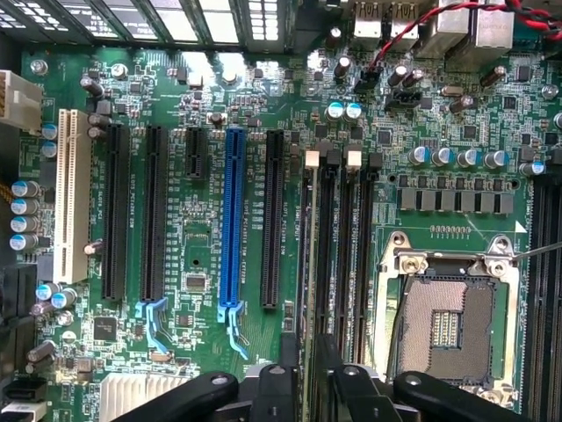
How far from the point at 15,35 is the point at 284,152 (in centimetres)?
14.8

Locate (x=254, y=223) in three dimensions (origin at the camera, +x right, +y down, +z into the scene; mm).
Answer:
(-14, 5, 184)

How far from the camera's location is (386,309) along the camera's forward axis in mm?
184

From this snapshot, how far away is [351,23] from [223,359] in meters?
0.186

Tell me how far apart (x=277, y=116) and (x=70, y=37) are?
11.3 centimetres

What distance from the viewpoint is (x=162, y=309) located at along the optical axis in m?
0.184

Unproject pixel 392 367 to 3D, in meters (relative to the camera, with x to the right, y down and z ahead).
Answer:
(0.060, 0.081, 0.184)

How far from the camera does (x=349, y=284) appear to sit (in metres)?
0.183

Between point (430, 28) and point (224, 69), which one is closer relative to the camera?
point (430, 28)

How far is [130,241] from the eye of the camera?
0.600 ft

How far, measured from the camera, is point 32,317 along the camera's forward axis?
6.98 inches

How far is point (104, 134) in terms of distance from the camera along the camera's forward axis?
0.175 m

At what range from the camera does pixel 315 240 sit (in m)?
0.183

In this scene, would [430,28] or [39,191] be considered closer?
[430,28]

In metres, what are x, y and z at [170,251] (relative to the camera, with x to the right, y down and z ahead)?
(-0.058, 0.020, 0.184)

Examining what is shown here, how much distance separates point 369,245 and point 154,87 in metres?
0.141

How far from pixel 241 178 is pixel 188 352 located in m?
0.097

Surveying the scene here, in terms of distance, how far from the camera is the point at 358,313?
0.183m

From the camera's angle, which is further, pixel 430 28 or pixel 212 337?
pixel 212 337

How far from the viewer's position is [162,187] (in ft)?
0.592

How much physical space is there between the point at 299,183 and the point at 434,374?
0.126 meters
